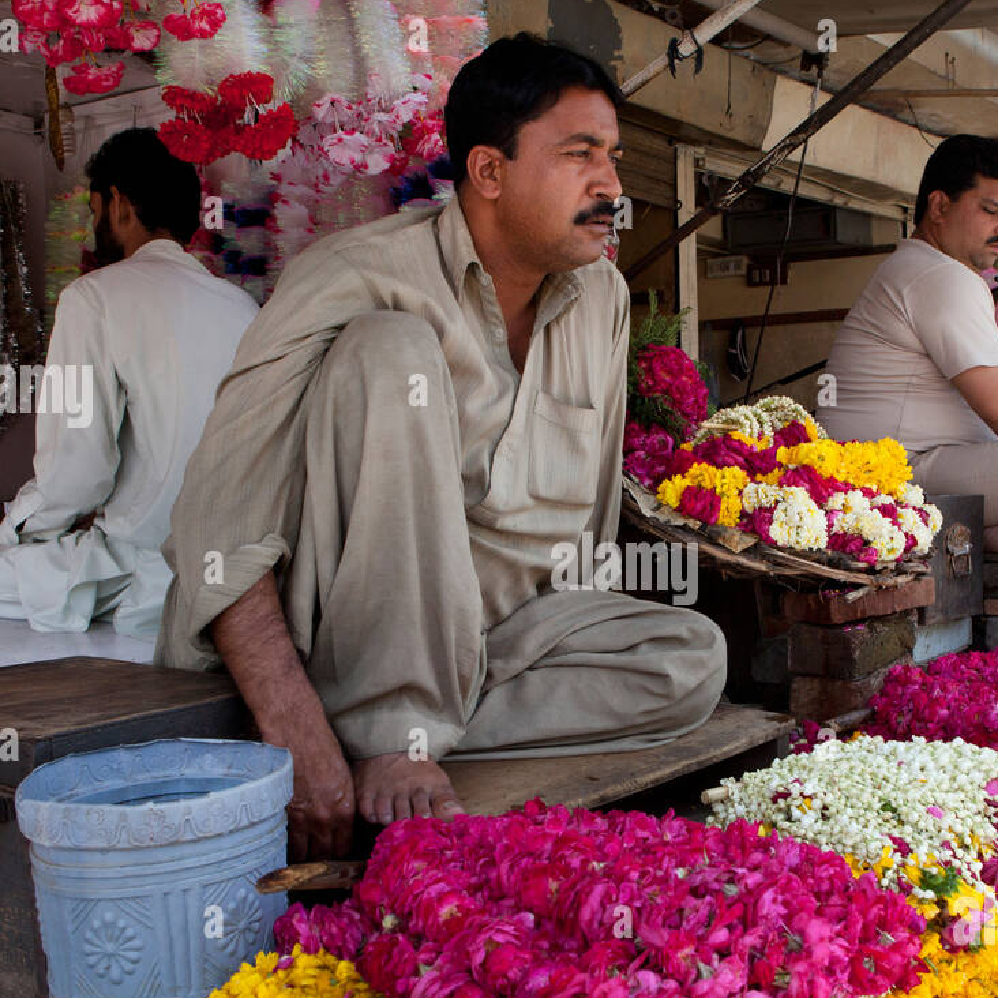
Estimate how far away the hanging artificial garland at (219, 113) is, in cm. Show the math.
Edge pixels: (157, 131), (295, 119)
Actual size ≈ 39.1 cm
Size in pixels = √((295 - 157)² + (131 - 119)²) = 139 px
Focal length ≈ 1190 px
Depth = focal length · actual size / size in pixels = 1190 · 39.1 / 139 = 334.7 cm
